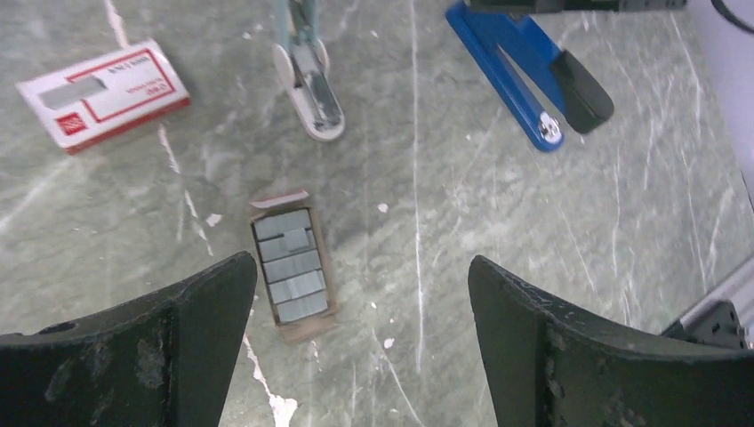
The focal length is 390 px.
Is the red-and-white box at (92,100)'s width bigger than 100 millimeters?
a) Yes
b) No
b) No
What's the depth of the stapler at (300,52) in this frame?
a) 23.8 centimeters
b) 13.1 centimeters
a) 23.8 centimeters
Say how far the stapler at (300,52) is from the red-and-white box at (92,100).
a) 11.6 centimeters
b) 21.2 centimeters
a) 11.6 centimeters
